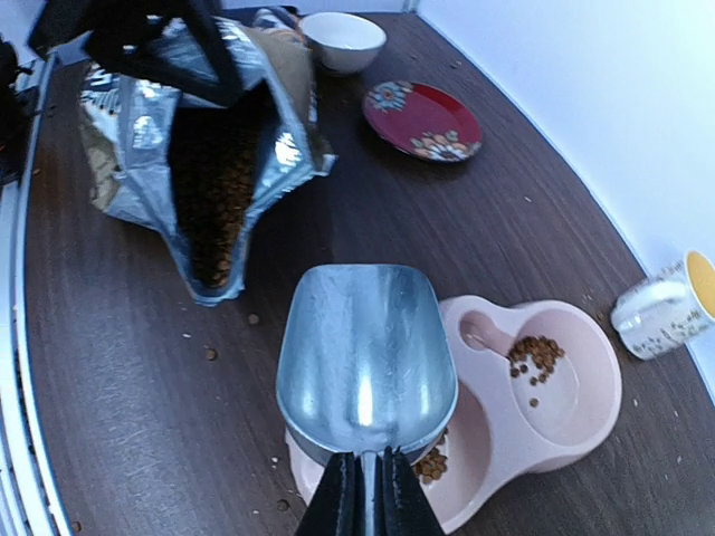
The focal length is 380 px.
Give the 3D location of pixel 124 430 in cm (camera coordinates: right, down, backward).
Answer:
(-18.6, 12.9, -23.6)

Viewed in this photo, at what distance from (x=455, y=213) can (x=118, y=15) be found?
35.9 cm

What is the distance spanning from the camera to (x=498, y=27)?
54.8 cm

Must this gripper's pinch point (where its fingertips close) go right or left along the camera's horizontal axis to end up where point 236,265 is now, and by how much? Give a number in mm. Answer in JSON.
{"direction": "left", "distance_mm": 86}

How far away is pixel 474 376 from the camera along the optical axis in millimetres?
263

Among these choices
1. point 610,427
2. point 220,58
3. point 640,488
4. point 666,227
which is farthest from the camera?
point 666,227

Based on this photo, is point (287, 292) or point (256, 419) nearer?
point (256, 419)

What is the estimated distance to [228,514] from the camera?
0.225 meters

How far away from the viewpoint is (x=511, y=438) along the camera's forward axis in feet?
0.799

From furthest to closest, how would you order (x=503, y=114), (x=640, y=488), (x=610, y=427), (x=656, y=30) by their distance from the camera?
(x=503, y=114) > (x=656, y=30) > (x=640, y=488) > (x=610, y=427)

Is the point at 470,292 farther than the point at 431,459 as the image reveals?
Yes

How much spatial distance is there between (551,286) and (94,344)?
1.492 ft

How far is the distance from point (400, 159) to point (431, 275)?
152mm

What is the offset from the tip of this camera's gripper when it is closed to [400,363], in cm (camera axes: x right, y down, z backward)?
(1.2, -1.8, -4.7)

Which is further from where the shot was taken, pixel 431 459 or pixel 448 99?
pixel 448 99

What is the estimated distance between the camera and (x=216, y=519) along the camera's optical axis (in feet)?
0.725

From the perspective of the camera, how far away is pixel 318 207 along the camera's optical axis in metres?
0.373

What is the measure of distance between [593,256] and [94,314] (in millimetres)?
554

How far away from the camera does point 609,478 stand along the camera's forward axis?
0.286 meters

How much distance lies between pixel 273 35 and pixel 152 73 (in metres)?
0.064

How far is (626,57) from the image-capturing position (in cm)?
37.9

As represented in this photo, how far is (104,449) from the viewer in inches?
8.81

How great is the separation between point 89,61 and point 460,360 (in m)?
0.663

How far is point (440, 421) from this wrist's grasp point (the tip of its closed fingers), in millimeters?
28

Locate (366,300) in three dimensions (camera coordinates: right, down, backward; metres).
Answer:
(0.002, 0.015, -0.160)

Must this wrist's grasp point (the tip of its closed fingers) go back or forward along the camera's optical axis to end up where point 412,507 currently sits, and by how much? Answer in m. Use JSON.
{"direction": "back", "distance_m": 0.029}

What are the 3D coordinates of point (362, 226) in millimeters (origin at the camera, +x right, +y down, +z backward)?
(-1, -39, -372)
